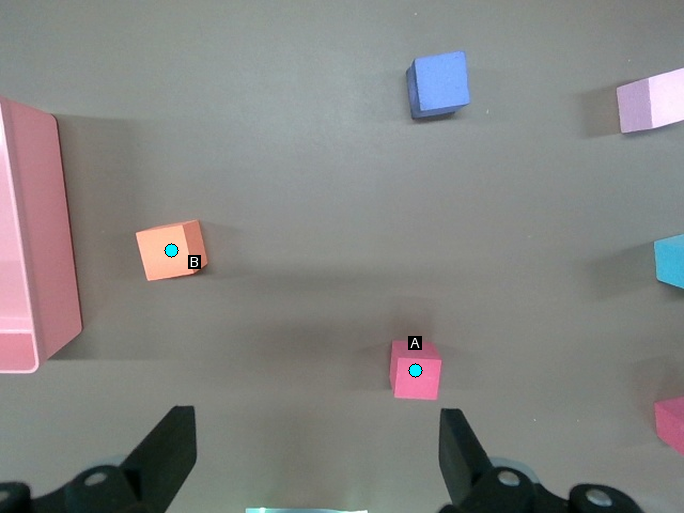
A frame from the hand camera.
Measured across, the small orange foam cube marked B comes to 7.9 cm.
